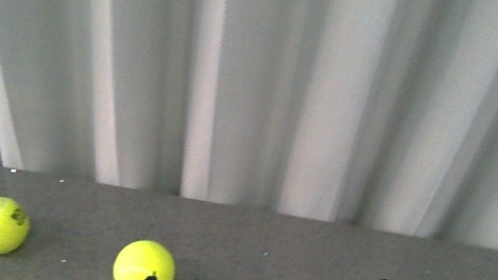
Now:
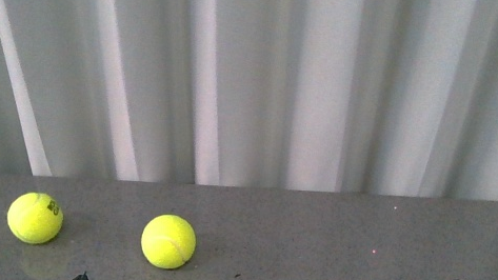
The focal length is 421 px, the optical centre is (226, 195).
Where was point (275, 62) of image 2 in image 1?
[282, 77]
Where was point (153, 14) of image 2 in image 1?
[153, 8]
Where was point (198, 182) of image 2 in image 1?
[183, 194]
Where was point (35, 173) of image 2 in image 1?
[5, 163]
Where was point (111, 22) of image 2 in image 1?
[104, 12]
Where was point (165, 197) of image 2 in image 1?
[146, 209]
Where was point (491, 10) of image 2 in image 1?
out of view
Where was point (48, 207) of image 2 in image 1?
[13, 216]
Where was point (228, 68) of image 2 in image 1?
[231, 79]
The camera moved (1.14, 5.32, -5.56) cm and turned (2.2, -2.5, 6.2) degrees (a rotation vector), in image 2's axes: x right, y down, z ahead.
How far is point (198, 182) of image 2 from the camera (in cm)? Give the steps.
In image 1: (183, 194)
Lens distortion: small
Without the rotation = (183, 194) rotated by (-2.2, 2.5, -6.2) degrees = (202, 214)
Disparity in y = 214 − 182 = 32 px
Pixels from centre = 214 − 195 = 19 px
Depth = (focal length × move down − pixels from centre × move ahead) / disparity = (421 × 5.32 − 19 × (-5.56)) / 32 = (2239.72 − (-105.64)) / 32 = 2345.36 / 32 = 73.3 cm
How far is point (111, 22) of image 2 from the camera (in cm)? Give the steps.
In image 1: (104, 12)
Lens distortion: small
Without the rotation = (104, 12) rotated by (-2.2, 2.5, -6.2) degrees = (108, 46)
Disparity in y = 46 − 22 = 24 px
Pixels from centre = 46 − 195 = -149 px
Depth = (focal length × move down − pixels from centre × move ahead) / disparity = (421 × 5.32 − (-149) × (-5.56)) / 24 = (2239.72 − 828.44) / 24 = 1411.28 / 24 = 58.8 cm
